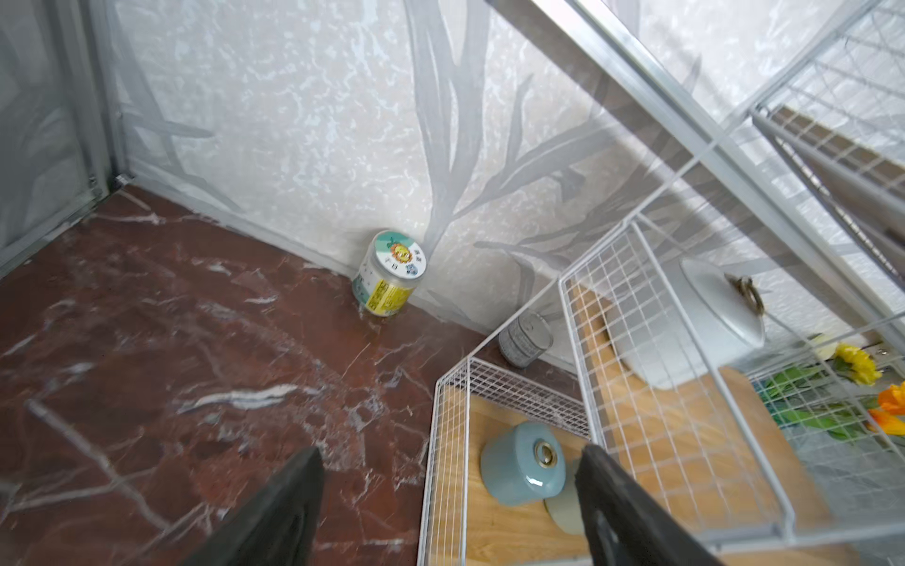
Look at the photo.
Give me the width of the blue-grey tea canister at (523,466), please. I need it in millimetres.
100

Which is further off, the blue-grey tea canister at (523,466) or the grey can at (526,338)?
grey can

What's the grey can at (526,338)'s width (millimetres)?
93

